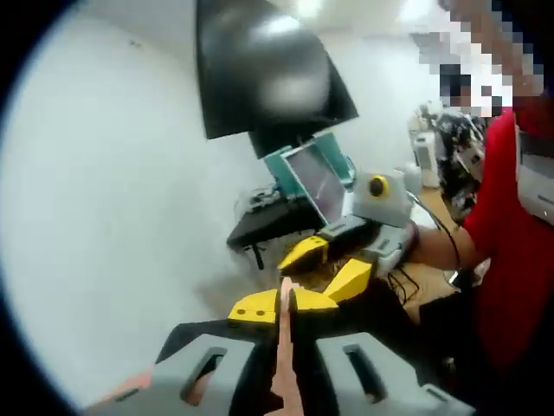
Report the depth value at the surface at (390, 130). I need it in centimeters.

roughly 209.8cm

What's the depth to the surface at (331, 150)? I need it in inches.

roughly 27.8in

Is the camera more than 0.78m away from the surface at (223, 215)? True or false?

true

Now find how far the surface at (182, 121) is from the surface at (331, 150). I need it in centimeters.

roughly 90.0cm

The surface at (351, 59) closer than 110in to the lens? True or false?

true

